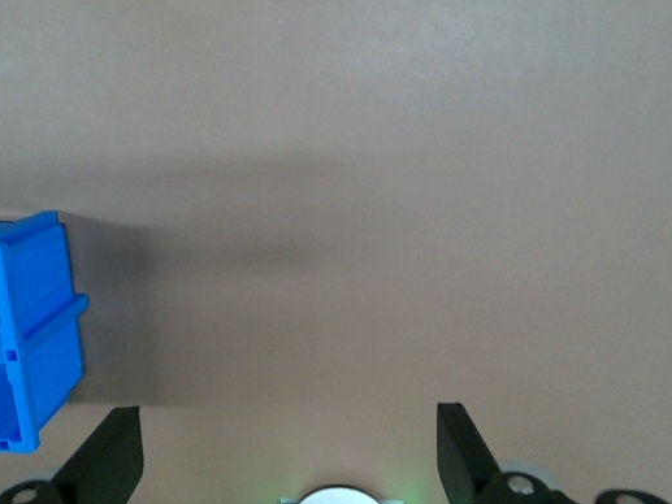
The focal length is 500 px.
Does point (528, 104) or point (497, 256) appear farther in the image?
point (497, 256)

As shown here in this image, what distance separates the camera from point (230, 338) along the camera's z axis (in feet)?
2.24

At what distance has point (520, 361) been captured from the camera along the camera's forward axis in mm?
674

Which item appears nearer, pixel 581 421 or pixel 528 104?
pixel 528 104

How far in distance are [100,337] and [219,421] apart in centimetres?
20.4

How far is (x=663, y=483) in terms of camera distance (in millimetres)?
724

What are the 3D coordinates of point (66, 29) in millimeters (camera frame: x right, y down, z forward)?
(-313, -260, 562)

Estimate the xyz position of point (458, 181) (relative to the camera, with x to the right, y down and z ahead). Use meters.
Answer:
(0.146, -0.085, 0.601)

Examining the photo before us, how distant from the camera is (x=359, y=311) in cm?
66.1

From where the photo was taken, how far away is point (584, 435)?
2.315 feet

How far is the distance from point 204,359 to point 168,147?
29.1 centimetres

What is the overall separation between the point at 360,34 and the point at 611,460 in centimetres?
66.1

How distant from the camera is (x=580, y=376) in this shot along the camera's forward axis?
26.66 inches

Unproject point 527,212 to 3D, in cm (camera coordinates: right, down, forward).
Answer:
(23.0, -4.8, 60.9)

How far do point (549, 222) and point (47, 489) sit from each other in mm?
604

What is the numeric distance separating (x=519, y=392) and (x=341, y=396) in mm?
240

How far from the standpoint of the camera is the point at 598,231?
61.3 centimetres

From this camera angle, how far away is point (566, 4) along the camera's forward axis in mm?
533

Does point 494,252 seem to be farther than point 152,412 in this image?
No

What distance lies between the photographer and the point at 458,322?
0.66 meters

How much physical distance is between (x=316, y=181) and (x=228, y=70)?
6.47 inches
